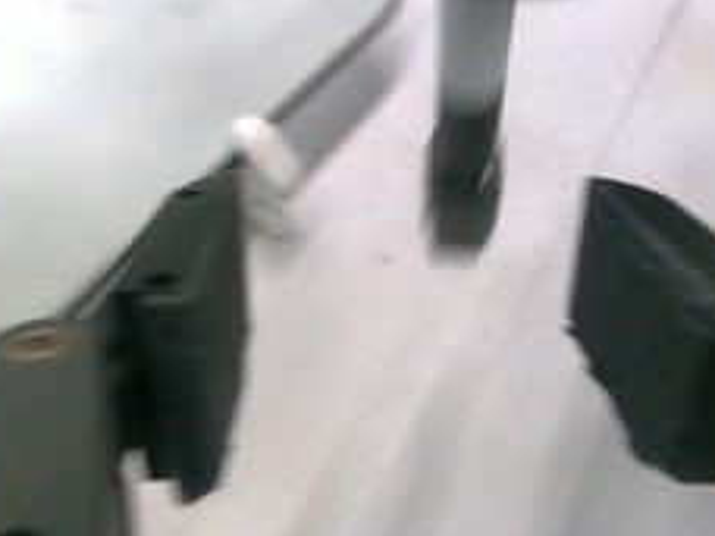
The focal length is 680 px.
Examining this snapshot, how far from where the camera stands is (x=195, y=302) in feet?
0.259

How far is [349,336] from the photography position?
19.7 cm

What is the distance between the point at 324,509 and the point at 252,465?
2.1 cm

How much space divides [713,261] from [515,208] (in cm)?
15.7

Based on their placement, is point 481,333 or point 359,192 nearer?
point 481,333

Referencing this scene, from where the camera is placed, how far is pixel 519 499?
17.6 centimetres

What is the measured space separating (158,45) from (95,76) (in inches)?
0.81

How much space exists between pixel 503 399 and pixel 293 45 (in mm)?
124

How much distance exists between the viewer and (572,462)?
185 mm

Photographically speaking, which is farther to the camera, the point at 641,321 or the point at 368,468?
the point at 368,468

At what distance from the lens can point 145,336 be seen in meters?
0.079

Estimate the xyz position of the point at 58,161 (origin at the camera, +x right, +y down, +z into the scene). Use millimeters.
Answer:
(-68, -24, 156)

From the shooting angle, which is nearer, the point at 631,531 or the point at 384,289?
the point at 631,531

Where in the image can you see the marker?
(475,92)

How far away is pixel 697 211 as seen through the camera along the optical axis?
0.837ft

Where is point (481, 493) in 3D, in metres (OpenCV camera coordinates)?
(0.033, 0.059, 0.176)

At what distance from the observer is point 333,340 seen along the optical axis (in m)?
0.196

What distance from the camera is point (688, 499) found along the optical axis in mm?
184
